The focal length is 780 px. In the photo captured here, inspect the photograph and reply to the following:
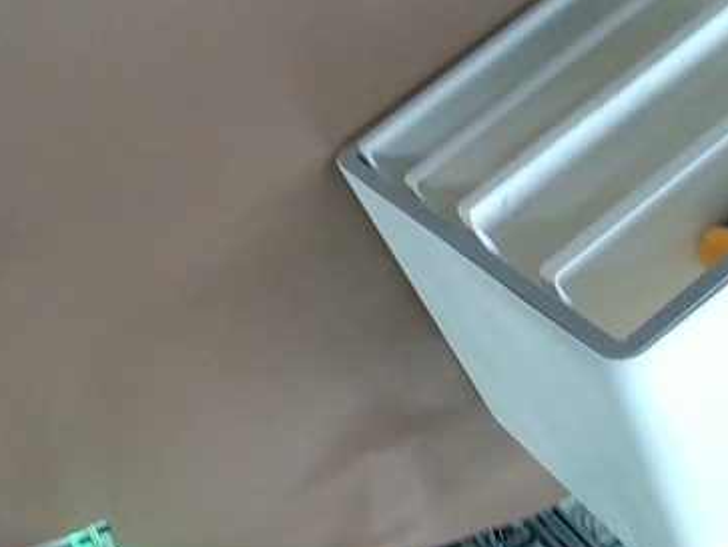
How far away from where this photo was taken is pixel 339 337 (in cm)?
66.1

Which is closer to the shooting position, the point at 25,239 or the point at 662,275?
the point at 662,275

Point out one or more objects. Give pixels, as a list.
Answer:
- button (724, 237)

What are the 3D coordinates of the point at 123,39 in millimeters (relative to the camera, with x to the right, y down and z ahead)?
(-146, -142, 461)

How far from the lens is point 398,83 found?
1.874 ft

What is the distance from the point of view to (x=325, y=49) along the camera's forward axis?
0.53m

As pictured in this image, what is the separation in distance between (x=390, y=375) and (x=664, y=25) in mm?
357

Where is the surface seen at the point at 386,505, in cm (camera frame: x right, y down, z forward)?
(2.2, 24.1, 80.1)

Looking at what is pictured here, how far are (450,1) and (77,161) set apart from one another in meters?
0.28

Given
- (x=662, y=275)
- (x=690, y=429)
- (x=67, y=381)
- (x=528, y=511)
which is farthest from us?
(x=528, y=511)

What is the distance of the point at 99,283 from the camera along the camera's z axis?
0.53 metres

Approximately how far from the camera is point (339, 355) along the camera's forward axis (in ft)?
2.20

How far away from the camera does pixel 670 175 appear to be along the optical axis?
0.41m

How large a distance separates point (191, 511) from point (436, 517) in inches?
11.78

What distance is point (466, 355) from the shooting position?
674mm

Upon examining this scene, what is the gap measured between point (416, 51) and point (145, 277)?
25.3cm

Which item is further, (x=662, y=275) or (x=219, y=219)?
(x=219, y=219)

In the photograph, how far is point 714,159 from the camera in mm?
428
